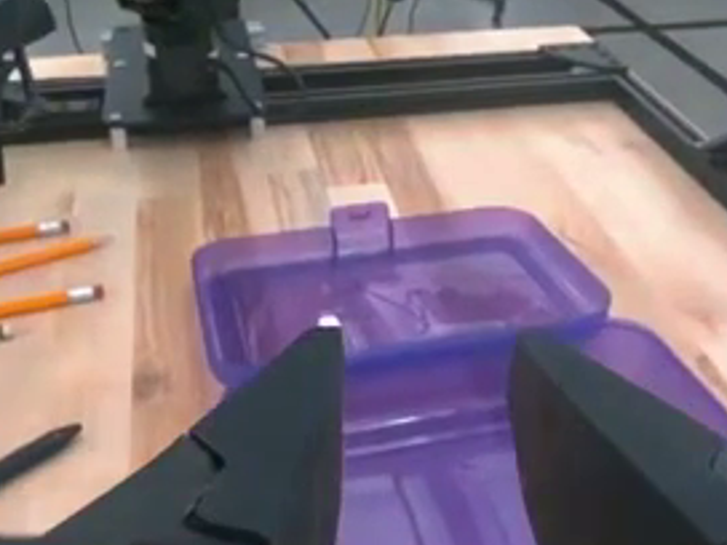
(1) Estimate how far the spot at pixel 105,460 lies from the spot at pixel 714,201 in the physical scene.
Solution: approximately 44.2 cm
(2) Camera-to-spot at pixel 148,391 range?
Solution: approximately 44.9 cm
(3) Can you tell how far the spot at pixel 105,460 is from the camera?
Solution: approximately 41.0 cm
